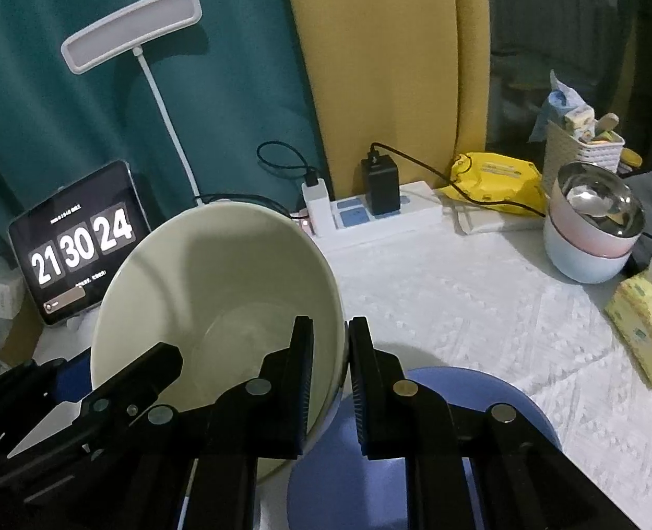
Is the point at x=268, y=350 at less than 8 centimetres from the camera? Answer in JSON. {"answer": false}
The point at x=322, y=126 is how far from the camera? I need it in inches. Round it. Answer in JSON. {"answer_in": 15}
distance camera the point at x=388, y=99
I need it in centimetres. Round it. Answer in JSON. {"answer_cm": 34}
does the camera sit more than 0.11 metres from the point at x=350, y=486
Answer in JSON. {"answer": true}
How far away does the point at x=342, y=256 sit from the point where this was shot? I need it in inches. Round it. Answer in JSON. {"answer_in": 16}
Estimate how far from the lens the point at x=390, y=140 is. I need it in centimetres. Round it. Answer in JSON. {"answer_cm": 38}
